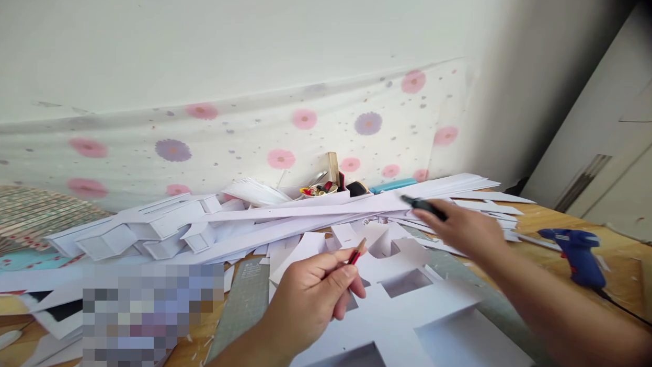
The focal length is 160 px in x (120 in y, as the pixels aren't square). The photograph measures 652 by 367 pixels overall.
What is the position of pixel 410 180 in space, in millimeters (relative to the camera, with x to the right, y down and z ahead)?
(331, -15, 646)

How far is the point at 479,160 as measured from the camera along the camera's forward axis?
2.283ft

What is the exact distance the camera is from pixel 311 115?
0.497 metres

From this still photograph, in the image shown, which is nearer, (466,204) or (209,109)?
(209,109)

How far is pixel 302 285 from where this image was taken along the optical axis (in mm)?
148

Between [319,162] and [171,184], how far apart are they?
0.514m

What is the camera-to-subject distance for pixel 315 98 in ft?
1.553

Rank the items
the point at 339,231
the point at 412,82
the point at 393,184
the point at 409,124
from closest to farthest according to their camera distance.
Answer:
the point at 339,231 → the point at 412,82 → the point at 409,124 → the point at 393,184

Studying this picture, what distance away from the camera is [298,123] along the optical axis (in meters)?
0.499

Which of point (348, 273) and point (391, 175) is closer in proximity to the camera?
point (348, 273)

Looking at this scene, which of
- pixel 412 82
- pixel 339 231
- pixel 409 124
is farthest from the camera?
pixel 409 124

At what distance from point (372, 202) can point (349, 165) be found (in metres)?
0.201

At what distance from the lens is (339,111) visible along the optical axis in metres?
0.504

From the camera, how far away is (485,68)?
498 millimetres

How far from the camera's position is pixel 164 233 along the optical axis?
0.351 m

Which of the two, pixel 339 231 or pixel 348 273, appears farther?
pixel 339 231

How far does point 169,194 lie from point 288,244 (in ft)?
1.617

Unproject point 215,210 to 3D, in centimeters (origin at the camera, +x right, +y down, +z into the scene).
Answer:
(-32.3, 10.5, 47.3)

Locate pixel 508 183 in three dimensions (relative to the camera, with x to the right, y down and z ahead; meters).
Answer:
(0.871, -0.003, 0.798)

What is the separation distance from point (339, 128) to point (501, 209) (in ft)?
1.829

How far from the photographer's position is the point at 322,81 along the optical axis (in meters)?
0.451

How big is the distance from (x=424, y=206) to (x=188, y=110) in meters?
0.623

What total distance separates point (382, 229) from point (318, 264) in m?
0.231
